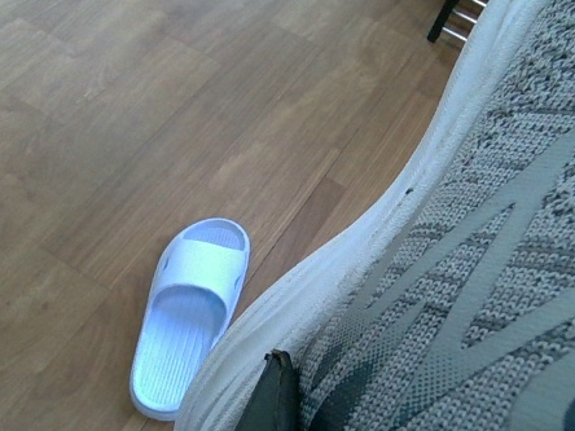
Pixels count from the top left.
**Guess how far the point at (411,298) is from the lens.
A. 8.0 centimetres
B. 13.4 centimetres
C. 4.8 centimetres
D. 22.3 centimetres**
A.

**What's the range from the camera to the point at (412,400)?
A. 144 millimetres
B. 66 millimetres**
B.

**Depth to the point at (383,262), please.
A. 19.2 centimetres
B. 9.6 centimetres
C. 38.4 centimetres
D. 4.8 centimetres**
B.

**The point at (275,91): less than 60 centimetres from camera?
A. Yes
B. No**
B.

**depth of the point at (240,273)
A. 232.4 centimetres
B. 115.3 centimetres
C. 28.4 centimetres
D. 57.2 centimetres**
D.

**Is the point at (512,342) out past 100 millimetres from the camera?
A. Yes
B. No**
B.

